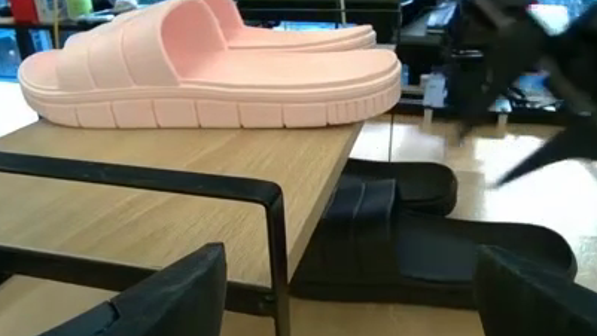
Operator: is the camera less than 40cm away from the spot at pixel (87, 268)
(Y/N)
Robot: Y.
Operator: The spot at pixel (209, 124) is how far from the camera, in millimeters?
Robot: 282mm.
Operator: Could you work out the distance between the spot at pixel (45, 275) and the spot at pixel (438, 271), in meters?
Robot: 0.271m.
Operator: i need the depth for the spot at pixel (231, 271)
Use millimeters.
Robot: 154mm.
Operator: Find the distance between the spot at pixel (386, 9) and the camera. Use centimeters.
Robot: 100.1cm.
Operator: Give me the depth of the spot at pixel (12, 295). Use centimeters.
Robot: 36.3cm.
